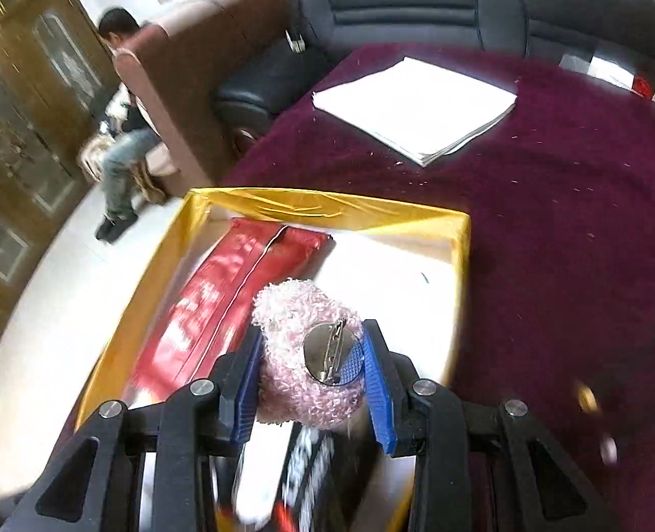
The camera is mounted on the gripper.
camera depth of pixel (x=304, y=212): 8.9 inches
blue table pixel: not in frame
pink fluffy brooch in frame: yes
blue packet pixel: blue packet not visible
